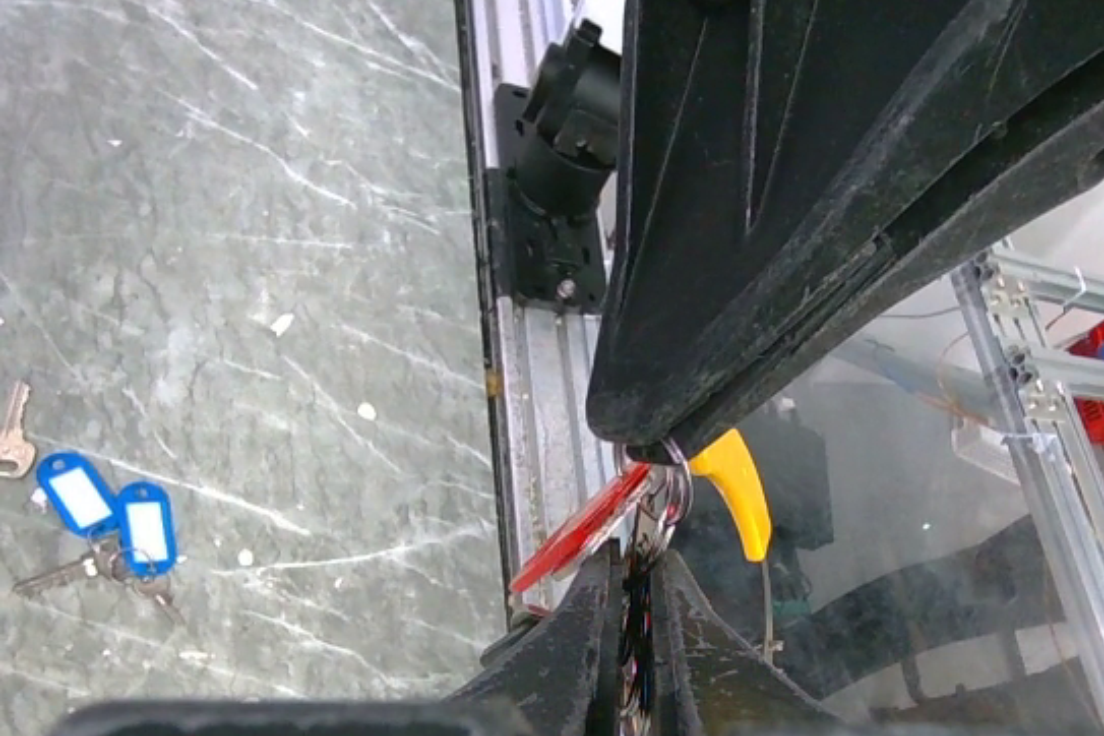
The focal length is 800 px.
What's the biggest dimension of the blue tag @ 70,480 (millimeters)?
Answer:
46
